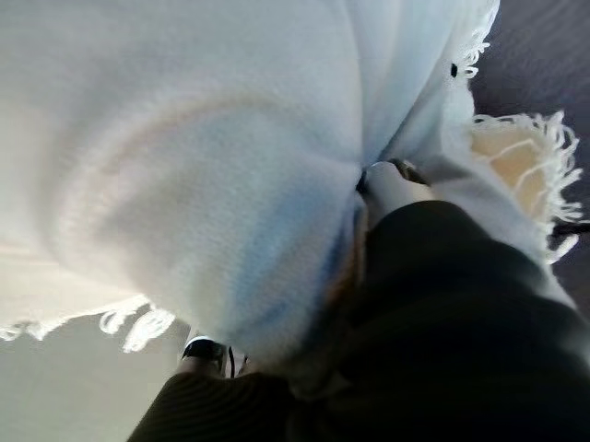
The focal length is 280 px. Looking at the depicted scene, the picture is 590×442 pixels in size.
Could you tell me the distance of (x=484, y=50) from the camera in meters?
0.473

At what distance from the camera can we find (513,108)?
1.761 feet

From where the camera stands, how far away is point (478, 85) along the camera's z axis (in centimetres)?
52.5

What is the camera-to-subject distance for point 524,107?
528mm
